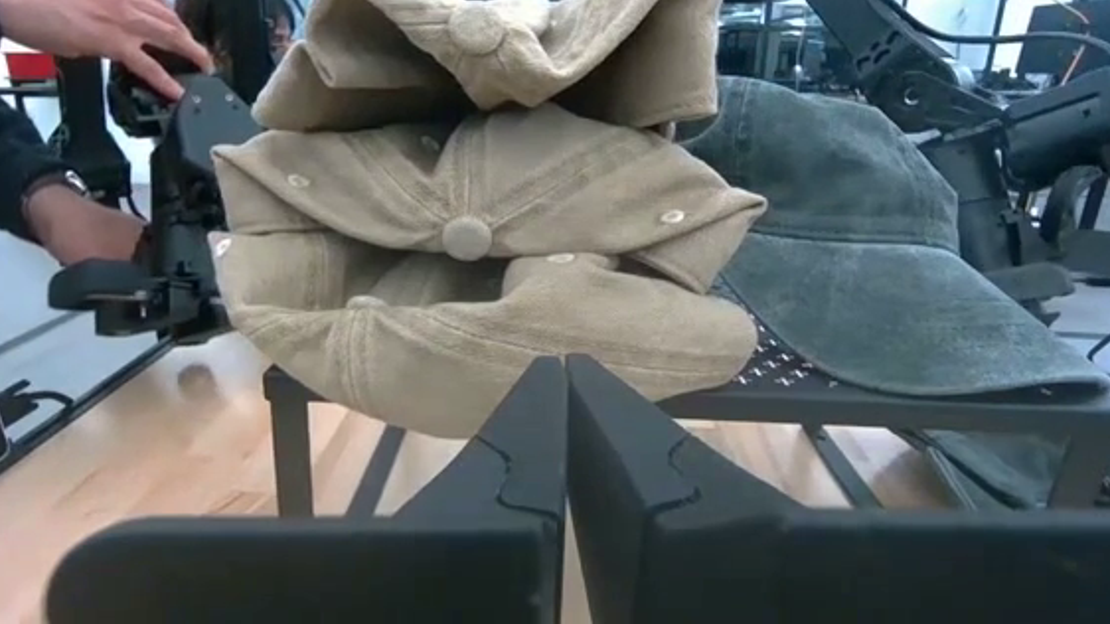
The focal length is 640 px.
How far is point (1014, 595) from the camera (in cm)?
3.6
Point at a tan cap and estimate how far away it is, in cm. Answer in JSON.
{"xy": [405, 330], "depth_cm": 19.2}
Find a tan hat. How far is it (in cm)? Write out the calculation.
Location: (473, 50)
Edge pixels: (283, 66), (715, 26)
Apparent size = sqrt((715 - 283)^2 + (66 - 26)^2) = 434 px
Physical size ≈ 13.7 cm
Depth = focal length * physical size / apparent size = 640 * 13.7 / 434 = 20.2 cm
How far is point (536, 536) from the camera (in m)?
0.035
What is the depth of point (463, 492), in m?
0.061
